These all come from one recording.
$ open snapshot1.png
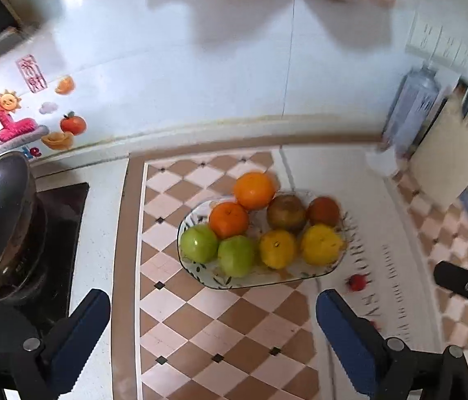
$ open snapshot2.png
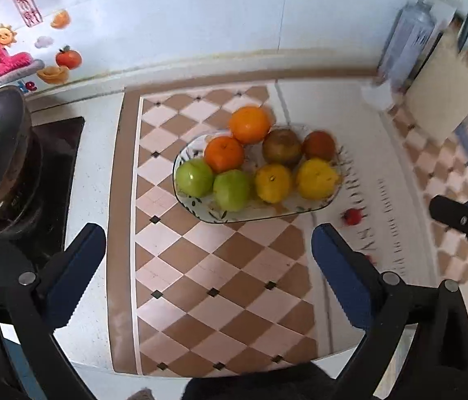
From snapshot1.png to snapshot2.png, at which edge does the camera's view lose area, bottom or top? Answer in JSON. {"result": "top"}
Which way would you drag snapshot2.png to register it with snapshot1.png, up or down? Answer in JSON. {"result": "down"}
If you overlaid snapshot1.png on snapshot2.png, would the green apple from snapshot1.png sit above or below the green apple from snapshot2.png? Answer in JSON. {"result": "below"}
